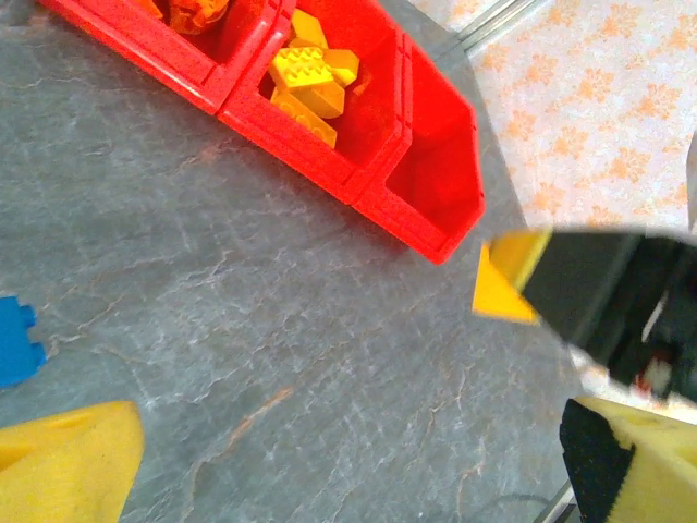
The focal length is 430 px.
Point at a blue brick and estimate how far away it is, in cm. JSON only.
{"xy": [23, 356], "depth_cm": 16.1}
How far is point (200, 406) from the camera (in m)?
0.234
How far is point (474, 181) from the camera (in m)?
0.408
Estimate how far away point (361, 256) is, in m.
0.372
